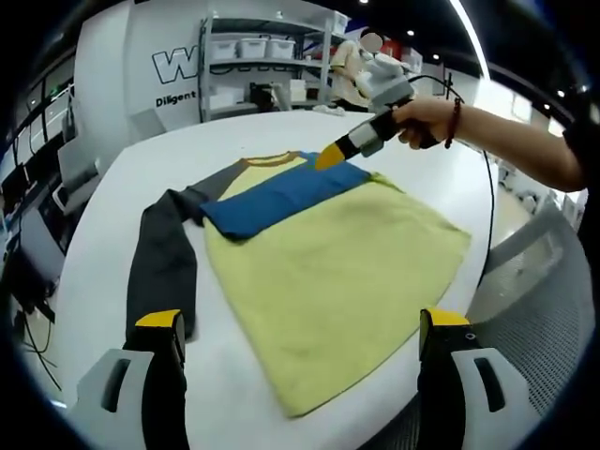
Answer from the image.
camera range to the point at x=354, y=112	1.325 meters.
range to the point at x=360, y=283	0.200 meters.
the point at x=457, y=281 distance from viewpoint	0.201 meters.
